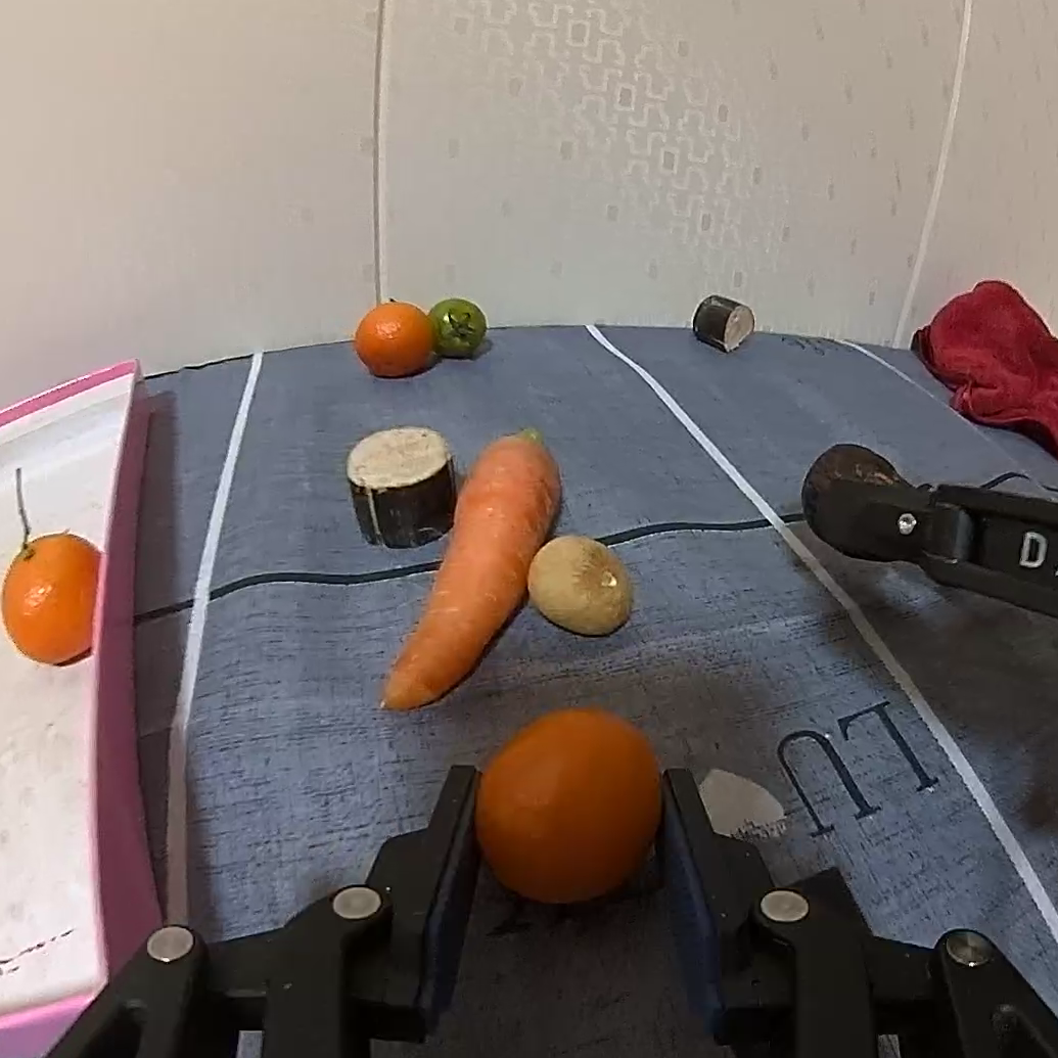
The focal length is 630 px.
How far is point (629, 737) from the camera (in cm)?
11.1
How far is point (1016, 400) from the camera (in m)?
0.324
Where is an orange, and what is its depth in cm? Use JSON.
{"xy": [569, 802], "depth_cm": 9.9}
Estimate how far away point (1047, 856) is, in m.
0.126
